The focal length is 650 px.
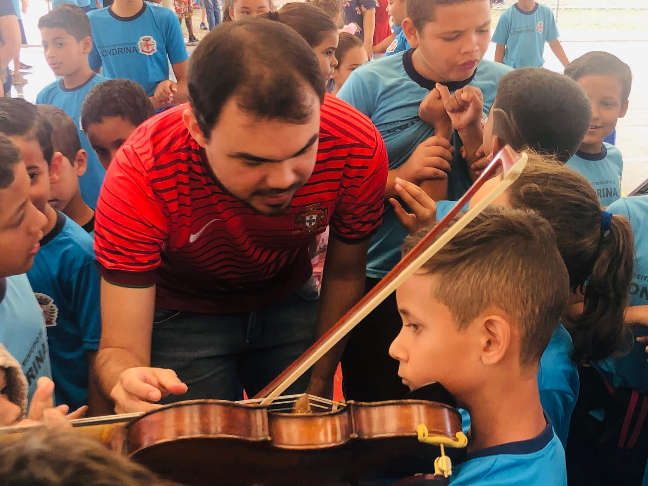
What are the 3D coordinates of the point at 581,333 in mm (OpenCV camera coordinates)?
(555, 194, 1404)

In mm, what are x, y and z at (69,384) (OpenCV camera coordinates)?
(-642, 358, 1661)

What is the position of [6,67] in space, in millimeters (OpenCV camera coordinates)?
(-2159, -1196, 4423)

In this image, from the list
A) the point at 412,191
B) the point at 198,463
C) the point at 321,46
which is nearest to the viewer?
the point at 198,463

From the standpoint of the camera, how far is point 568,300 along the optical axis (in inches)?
57.8

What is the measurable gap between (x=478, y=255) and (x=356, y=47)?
271 cm

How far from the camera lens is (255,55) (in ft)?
3.67

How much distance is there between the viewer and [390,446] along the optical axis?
3.31ft

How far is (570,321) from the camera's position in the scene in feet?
4.82

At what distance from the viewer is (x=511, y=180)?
0.84 metres

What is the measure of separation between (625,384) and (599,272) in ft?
1.41

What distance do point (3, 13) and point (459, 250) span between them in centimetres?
407

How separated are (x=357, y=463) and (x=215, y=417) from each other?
0.87ft

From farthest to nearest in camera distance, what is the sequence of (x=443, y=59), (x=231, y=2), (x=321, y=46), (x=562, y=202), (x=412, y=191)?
1. (x=231, y=2)
2. (x=321, y=46)
3. (x=443, y=59)
4. (x=412, y=191)
5. (x=562, y=202)

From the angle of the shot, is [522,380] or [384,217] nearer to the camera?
[522,380]

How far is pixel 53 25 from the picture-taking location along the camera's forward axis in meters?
2.93

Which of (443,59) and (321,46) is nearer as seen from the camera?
(443,59)

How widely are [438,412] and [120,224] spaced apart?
2.44ft

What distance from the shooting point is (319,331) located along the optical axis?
1.63 meters

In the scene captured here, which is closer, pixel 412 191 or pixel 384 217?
pixel 412 191

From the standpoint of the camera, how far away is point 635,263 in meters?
1.63

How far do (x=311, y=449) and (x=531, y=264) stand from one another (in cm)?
46

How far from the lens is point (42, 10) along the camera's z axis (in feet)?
48.1
